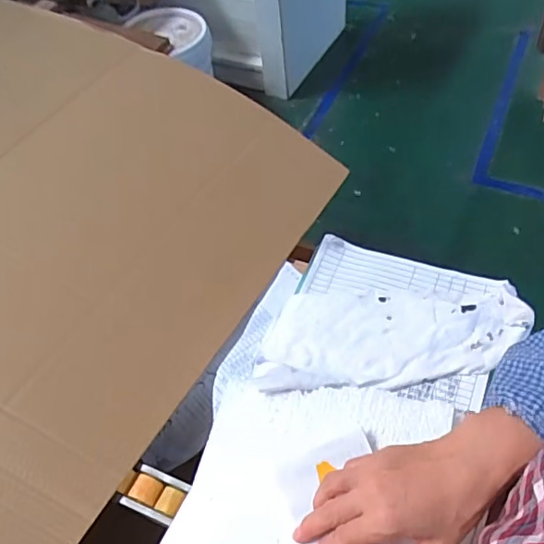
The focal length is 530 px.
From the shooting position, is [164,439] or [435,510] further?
[164,439]

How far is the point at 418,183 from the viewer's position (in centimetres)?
190.6

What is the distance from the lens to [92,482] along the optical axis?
0.487 meters

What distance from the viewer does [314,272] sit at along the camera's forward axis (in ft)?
1.941

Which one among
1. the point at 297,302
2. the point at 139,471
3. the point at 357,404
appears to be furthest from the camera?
the point at 297,302

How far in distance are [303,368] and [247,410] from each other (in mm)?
77

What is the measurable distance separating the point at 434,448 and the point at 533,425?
0.068 m

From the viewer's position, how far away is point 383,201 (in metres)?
1.894

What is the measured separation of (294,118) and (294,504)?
6.861 ft

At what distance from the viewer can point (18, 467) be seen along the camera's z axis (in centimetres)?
48.2

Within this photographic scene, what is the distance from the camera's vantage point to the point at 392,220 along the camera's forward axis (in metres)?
1.870

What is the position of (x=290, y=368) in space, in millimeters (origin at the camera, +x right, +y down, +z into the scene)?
(18, 92, 494)

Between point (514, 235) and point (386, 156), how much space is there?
56.1cm

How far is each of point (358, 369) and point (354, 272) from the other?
0.127 metres

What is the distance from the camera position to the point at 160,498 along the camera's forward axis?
47.8 cm

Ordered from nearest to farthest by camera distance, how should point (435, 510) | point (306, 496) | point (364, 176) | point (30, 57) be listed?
point (435, 510) → point (306, 496) → point (30, 57) → point (364, 176)

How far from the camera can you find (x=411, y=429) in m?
0.432

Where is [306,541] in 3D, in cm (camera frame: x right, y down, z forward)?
(2.6, 20.8, 38.0)

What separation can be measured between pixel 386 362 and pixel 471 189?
4.953 feet

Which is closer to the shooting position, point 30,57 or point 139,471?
point 139,471

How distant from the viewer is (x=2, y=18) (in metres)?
0.879

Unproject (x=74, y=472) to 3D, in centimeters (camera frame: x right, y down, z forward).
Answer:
(-18.4, 18.9, 48.9)
